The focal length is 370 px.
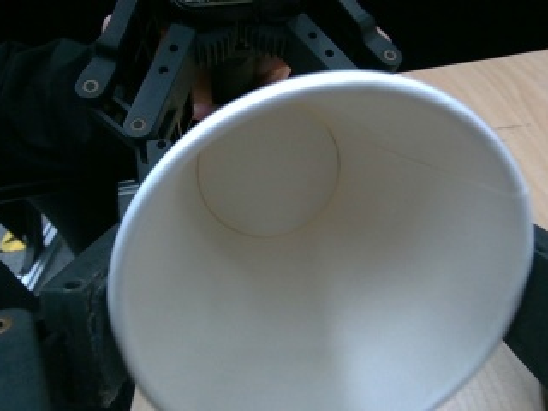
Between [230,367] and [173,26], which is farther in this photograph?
[173,26]

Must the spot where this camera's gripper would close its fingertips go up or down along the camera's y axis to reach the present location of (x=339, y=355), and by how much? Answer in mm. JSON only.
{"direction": "down", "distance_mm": 27}

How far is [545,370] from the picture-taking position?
67 mm

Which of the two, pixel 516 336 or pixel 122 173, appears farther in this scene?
pixel 122 173

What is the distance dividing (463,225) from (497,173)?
0.015 metres

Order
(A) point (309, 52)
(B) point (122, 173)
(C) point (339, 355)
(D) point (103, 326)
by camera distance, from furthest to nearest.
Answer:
(B) point (122, 173) > (A) point (309, 52) > (C) point (339, 355) > (D) point (103, 326)

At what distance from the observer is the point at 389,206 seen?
0.098 metres

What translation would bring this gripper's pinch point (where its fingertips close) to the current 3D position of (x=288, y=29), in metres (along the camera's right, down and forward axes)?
(-0.006, -0.078, 0.034)

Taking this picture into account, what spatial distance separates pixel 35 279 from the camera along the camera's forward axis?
1196 mm

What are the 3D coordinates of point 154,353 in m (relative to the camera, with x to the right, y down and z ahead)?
(-0.022, 0.028, 0.069)

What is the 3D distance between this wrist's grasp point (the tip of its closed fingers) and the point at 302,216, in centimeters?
2.0

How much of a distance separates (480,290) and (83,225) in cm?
45.5

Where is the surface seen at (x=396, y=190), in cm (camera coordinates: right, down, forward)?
(3.1, -0.4, 9.4)

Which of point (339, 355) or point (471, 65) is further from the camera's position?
point (471, 65)

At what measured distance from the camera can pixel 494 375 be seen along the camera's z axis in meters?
0.191

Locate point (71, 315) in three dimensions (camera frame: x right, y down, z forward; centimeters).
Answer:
(-3.3, 1.8, 6.1)

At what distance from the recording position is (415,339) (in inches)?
3.29

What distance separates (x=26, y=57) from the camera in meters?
0.305

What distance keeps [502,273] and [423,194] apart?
23 mm

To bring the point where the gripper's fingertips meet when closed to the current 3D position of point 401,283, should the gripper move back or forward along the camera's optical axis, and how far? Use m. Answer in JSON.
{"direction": "back", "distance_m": 0.020}

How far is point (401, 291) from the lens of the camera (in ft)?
0.300

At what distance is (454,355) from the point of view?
77mm

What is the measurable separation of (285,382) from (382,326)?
2.7 centimetres

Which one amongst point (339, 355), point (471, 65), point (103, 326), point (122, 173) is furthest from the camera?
point (471, 65)

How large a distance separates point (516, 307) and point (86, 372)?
0.080m

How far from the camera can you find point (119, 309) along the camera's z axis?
0.204ft
